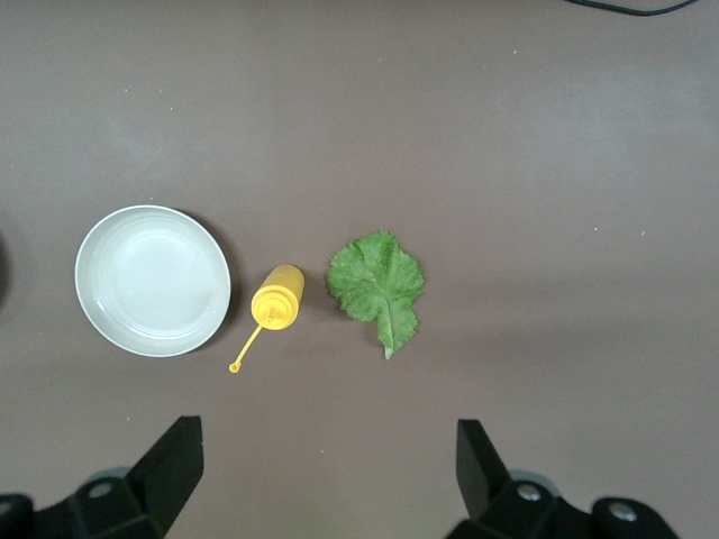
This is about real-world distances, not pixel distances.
> Give me the direct distance from the spot at pixel <25, 167> to the spot at pixel <36, 246>.
The vector from the spot at pixel <25, 167> to the spot at pixel <36, 246> has a length of 0.101 m.
> How far away from the viewer does the spot at pixel <25, 167> sit?
The range from the camera to the spot at pixel <25, 167> is 0.549 m.
> Checking: how far is the spot at pixel <142, 174> from the spot at pixel <640, 110>?
The spot at pixel <142, 174> and the spot at pixel <640, 110> sit about 0.639 m from each other.
> I need to know if the spot at pixel <5, 399> is closer than 0.3 m to the camera.
No
